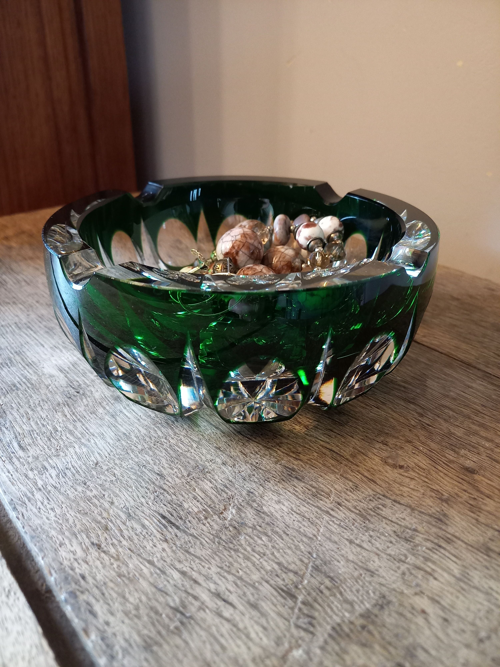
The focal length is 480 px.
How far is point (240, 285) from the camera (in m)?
0.19
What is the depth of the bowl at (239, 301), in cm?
22.2
